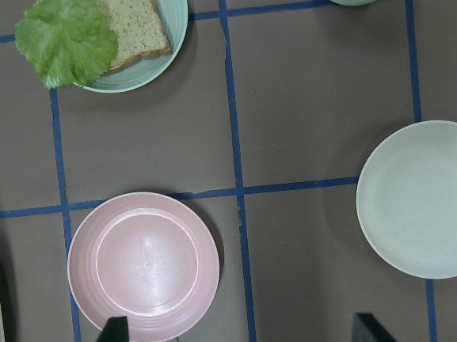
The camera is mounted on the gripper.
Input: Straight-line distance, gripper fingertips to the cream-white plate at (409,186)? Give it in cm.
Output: 41.5 cm.
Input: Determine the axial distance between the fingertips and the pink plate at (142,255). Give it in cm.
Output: 33.9 cm.
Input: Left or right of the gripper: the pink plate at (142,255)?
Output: Left.
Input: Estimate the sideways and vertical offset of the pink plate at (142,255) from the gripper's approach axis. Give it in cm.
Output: Left 10.7 cm / down 6.9 cm.
